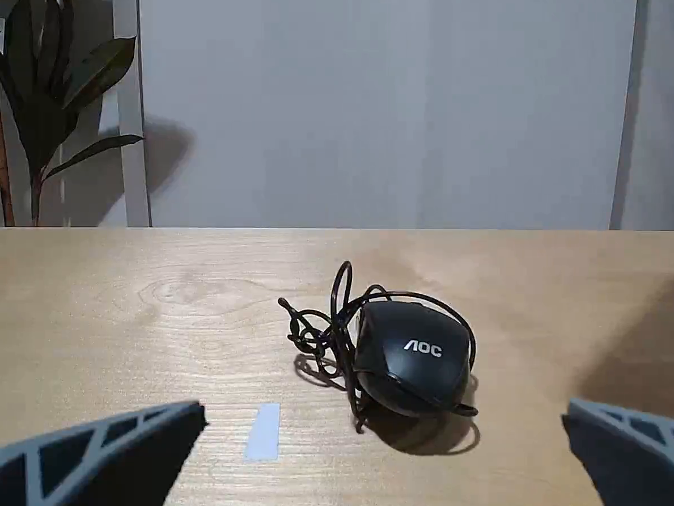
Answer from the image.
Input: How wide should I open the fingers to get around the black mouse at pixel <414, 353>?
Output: Close to 5.4 cm.
